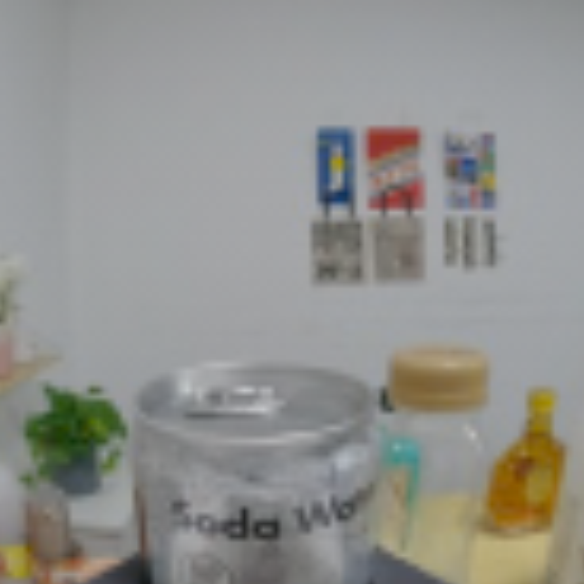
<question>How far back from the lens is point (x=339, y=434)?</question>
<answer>The estimated depth of point (x=339, y=434) from the camera is 0.09 m.</answer>
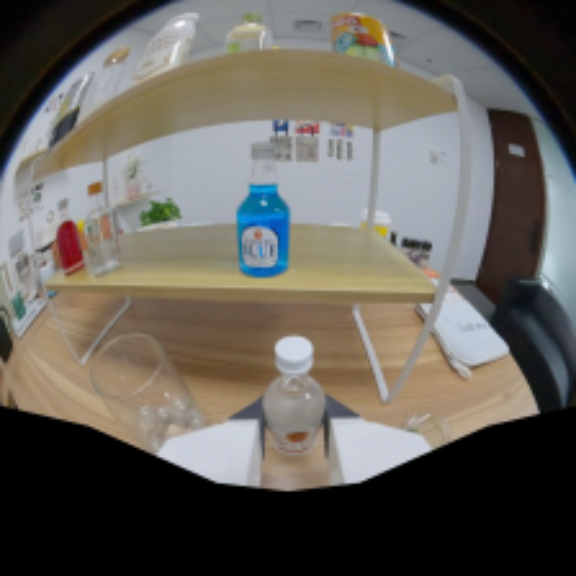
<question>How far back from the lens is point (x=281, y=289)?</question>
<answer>The estimated depth of point (x=281, y=289) from the camera is 0.15 m.</answer>
